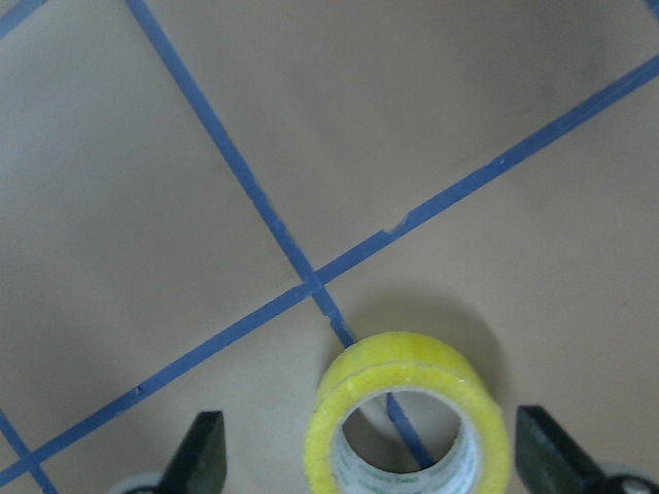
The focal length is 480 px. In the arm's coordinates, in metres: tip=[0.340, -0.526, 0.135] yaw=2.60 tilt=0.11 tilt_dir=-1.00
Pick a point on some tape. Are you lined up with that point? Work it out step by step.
Tape: pixel (387, 362)
Going straight down, the gripper lands at: (374, 324)
Error right in the picture ≈ 0.008 m
Error up in the picture ≈ -0.011 m
Picture right, in the arm's axes = (cos(yaw), sin(yaw)) = (cos(2.60), sin(2.60)) = (-0.857, 0.516)
Picture up, in the arm's axes = (-sin(yaw), cos(yaw)) = (-0.516, -0.857)
Move = error right × picture right + error up × picture up = 0.008 × (-0.857, 0.516) + (-0.011) × (-0.516, -0.857) = (-0.001, 0.014) m
New position = tip + move = (0.340, -0.526) + (-0.001, 0.014) = (0.339, -0.512) m
Length of the move = √((-0.001)² + 0.014²) = 0.014 m
Lined up (within 0.02 m)? 0.014 < 0.02, so yes
